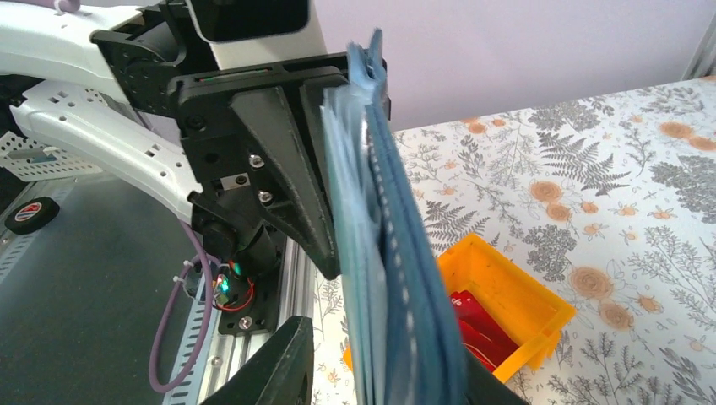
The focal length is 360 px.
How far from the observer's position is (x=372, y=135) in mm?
73

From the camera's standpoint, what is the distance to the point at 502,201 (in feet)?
1.65

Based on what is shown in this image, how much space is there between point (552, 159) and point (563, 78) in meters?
0.21

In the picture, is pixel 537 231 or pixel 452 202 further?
pixel 452 202

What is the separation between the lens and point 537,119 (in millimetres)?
612

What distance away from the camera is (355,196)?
0.06 metres

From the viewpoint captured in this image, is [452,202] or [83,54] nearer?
[83,54]

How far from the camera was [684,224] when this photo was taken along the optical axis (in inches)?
16.85

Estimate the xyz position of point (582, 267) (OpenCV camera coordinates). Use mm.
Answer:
(255, 71, 413)

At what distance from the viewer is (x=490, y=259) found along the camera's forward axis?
360 millimetres

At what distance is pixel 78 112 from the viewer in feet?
1.18

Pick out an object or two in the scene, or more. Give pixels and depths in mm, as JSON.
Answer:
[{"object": "small orange bin", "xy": [533, 338], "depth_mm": 296}, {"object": "red credit card", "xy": [475, 327], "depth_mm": 369}]

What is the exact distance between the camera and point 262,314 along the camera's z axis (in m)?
0.43

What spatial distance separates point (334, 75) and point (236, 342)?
14.48 inches

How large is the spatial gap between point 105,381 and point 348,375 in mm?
283

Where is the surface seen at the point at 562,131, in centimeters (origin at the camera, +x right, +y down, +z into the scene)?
(32.8, -12.0, 58.1)

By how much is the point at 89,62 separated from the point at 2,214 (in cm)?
65.7

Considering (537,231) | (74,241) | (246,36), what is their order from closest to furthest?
(246,36), (537,231), (74,241)
